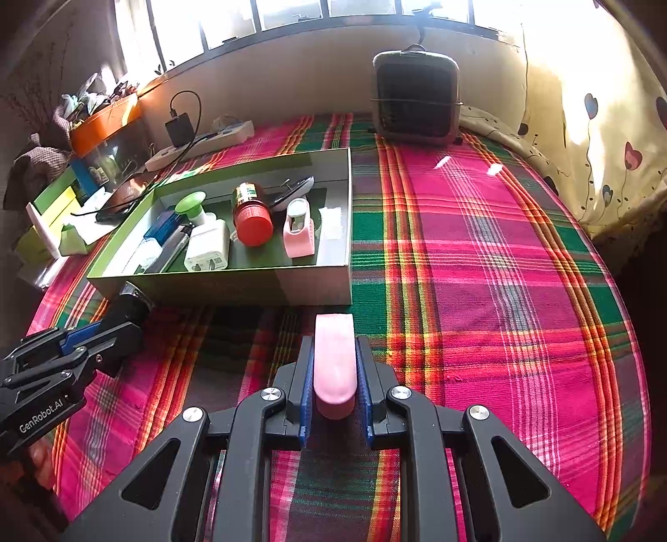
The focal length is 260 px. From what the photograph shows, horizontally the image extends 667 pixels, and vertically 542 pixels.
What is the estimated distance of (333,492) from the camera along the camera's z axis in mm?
87

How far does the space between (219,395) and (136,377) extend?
7.6 centimetres

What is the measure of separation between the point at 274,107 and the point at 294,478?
0.595 meters

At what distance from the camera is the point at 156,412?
11.7cm

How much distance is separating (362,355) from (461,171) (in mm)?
250

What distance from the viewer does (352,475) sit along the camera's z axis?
9.2cm

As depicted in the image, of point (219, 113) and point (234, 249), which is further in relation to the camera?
point (219, 113)

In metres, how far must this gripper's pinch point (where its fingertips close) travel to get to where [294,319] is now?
0.034

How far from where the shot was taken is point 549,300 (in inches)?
5.12

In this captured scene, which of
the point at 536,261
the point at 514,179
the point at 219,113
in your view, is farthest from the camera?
the point at 219,113

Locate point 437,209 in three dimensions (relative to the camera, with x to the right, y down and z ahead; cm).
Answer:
(9.1, -6.1, 20.3)

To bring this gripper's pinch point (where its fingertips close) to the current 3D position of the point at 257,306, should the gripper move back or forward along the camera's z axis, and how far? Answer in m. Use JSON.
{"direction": "forward", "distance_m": 0.030}

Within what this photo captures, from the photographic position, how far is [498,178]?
234 mm

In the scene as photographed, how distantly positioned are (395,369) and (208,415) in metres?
0.091

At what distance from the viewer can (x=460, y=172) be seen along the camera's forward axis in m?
0.244

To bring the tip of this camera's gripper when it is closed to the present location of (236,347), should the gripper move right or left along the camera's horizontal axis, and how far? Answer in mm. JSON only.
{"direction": "left", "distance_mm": 58}

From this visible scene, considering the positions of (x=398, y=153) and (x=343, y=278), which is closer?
(x=343, y=278)

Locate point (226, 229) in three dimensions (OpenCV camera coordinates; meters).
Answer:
(-0.087, -0.042, 0.197)

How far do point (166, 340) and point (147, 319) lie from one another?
0.114ft

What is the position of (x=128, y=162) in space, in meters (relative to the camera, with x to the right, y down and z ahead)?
(-0.542, -0.311, 0.468)

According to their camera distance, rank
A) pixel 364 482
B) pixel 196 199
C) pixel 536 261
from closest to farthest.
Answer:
pixel 364 482, pixel 536 261, pixel 196 199

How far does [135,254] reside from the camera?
22.2cm

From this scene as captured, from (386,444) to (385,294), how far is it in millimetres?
98

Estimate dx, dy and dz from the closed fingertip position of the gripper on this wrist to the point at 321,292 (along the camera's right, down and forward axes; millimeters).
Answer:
(-7, -29, 14)

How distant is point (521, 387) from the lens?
0.102 m

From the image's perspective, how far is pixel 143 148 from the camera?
506 mm

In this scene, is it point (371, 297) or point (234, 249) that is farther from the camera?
point (234, 249)
